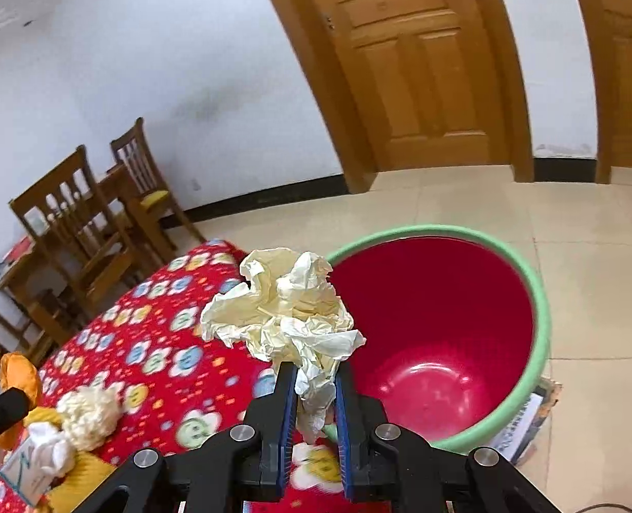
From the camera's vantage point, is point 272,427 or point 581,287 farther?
point 581,287

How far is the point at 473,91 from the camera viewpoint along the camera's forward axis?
1.291m

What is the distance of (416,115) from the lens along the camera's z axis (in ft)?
4.966

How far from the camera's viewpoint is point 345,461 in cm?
6.7

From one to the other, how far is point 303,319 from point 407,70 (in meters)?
1.654

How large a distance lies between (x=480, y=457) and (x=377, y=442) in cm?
2.8

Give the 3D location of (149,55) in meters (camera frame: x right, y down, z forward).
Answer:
(-1.049, -1.320, 1.522)

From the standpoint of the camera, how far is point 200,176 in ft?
6.852

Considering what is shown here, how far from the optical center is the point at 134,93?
1.750 metres

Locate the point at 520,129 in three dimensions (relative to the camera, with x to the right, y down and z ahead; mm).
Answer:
(903, -596, 1127)

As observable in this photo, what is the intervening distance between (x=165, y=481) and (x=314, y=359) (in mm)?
58

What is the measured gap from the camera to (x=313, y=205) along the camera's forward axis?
5.901ft

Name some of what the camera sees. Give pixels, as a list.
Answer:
- wooden table (30, 259)

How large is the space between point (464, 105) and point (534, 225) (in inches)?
28.82

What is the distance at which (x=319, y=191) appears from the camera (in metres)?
1.818

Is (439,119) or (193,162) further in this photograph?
(193,162)

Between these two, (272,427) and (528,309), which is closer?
(272,427)

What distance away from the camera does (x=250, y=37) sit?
4.297 feet
